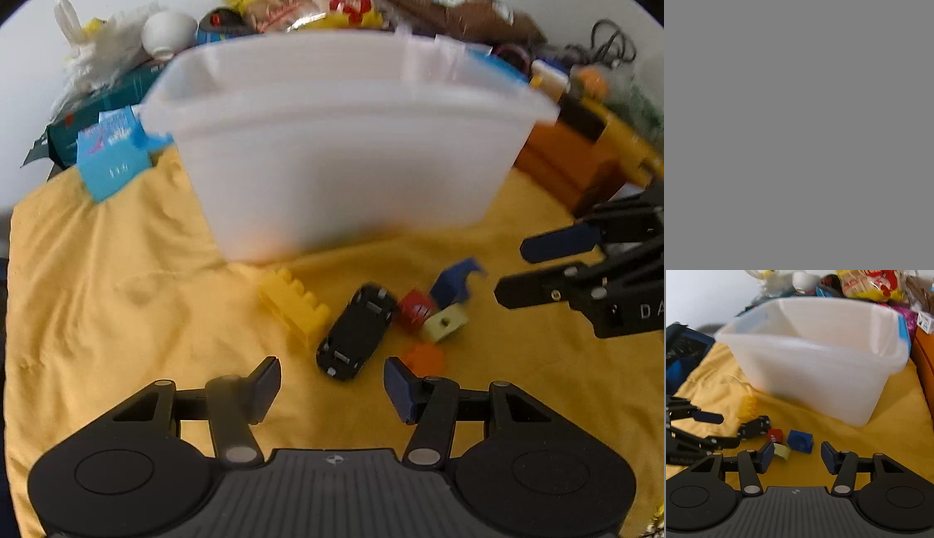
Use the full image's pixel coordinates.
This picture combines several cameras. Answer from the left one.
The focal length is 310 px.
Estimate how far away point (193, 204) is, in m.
0.266
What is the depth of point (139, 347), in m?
0.177
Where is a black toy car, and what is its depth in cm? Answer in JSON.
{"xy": [358, 331], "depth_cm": 19.1}
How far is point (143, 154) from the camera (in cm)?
27.0
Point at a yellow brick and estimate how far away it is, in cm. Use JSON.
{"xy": [296, 306], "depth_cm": 19.0}
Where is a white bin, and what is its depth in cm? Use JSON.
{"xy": [345, 145], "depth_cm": 16.0}
